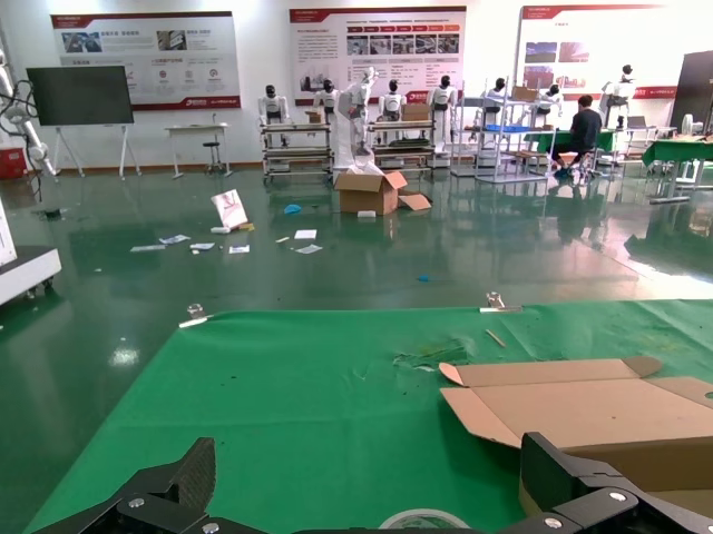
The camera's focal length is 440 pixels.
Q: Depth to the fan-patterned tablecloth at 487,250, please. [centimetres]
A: I can't answer that: there isn't a fan-patterned tablecloth in the photo.
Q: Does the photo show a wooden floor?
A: no
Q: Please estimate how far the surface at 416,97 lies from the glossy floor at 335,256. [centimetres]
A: roughly 354 cm
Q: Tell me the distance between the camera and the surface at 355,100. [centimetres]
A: Somewhere near 432 cm.
